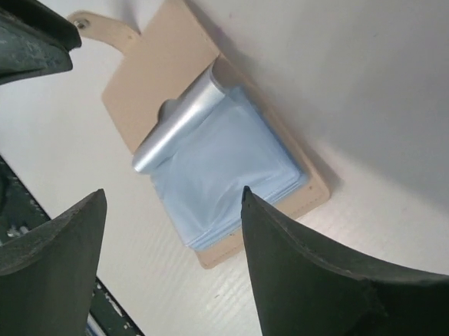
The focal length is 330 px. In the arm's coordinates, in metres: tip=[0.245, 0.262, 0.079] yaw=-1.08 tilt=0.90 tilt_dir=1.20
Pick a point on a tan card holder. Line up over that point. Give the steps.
Tan card holder: pixel (170, 54)
Where the gripper would land: (246, 165)
Gap right in the image ≈ -0.063 m
Gap up in the image ≈ 0.067 m
Image right, in the arm's axes = (cos(yaw), sin(yaw)) = (cos(-1.08), sin(-1.08)) = (0.471, -0.882)
Image up, in the arm's axes = (-sin(yaw), cos(yaw)) = (0.882, 0.471)
Move = gap right * image right + gap up * image up = -0.063 * (0.471, -0.882) + 0.067 * (0.882, 0.471) = (0.029, 0.087) m
New position = tip + move = (0.245, 0.262) + (0.029, 0.087) = (0.274, 0.349) m
Distance to move = sqrt(0.029^2 + 0.087^2) = 0.092 m
Already lined up (within 0.02 m)? 0.092 >= 0.02, so no
